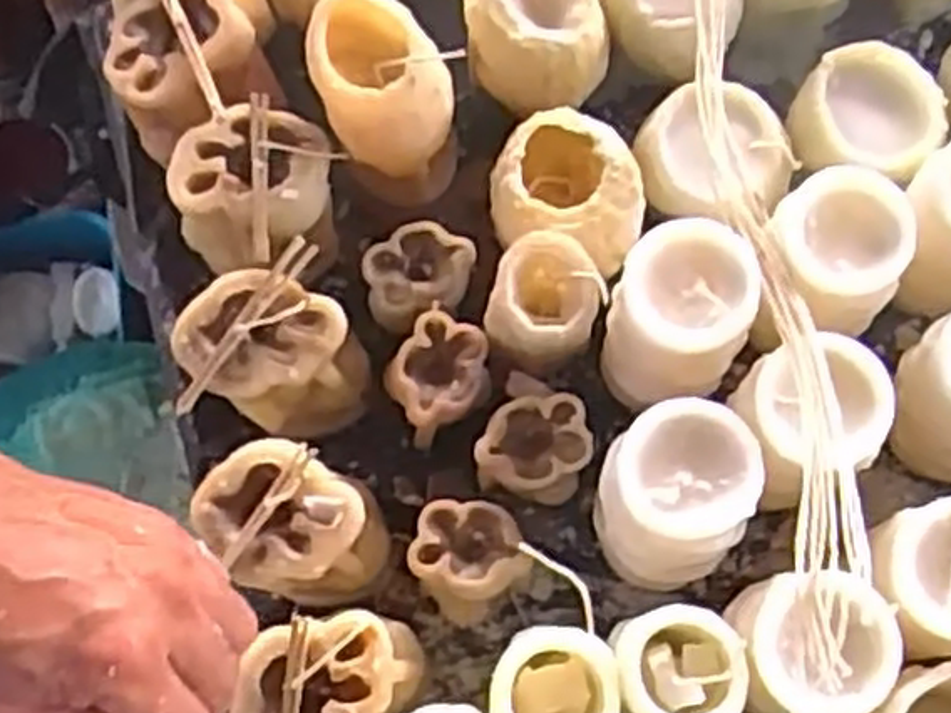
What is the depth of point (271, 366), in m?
0.500
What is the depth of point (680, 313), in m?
0.480
